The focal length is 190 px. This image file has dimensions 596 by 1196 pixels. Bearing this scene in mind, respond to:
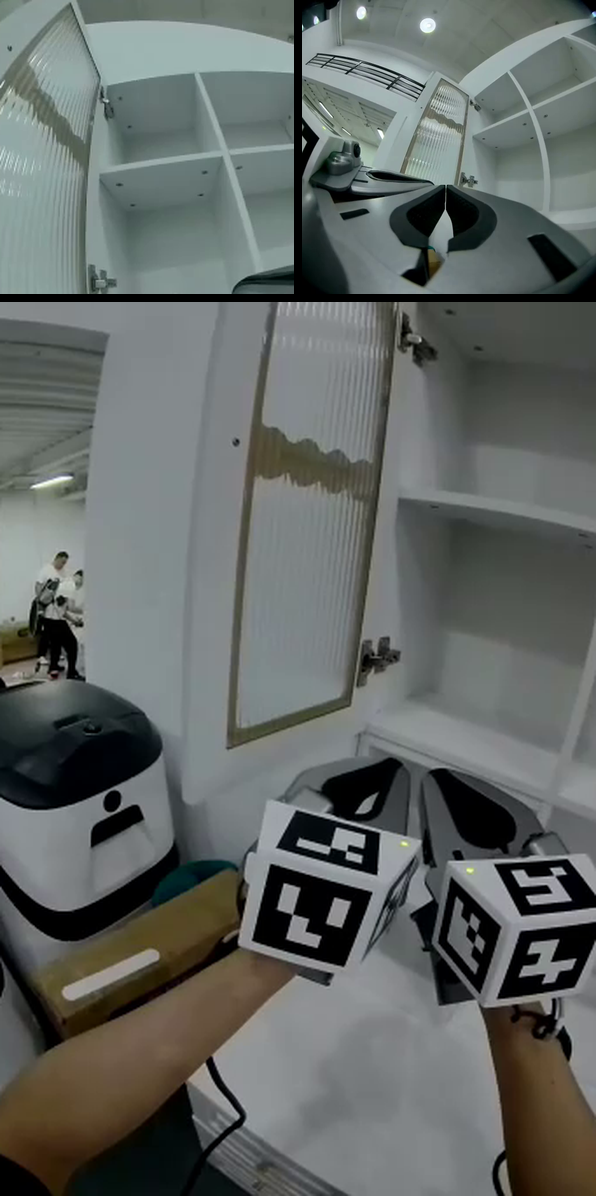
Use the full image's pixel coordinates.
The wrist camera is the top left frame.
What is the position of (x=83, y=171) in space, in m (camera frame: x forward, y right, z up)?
(0.350, -0.116, -0.040)

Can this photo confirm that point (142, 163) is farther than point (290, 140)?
No

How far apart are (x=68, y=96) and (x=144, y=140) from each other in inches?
16.44

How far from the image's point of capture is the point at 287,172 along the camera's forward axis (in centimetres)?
44.4

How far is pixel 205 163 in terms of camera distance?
39.8 cm

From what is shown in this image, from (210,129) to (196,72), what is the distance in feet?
0.72

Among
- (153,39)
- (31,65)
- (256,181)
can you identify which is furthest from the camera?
(153,39)

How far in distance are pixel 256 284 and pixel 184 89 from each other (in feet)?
2.01

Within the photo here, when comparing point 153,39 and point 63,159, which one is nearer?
point 63,159

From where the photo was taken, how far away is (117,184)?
43.6 centimetres

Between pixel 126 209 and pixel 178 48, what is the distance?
1.11 metres

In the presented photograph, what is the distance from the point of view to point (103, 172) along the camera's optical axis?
400 mm

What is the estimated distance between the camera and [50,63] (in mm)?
306

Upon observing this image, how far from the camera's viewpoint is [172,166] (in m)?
0.40

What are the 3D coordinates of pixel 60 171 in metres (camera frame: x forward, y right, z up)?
(0.282, -0.128, -0.031)

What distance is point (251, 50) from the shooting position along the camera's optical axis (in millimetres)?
1189

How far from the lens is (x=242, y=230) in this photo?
0.29 meters
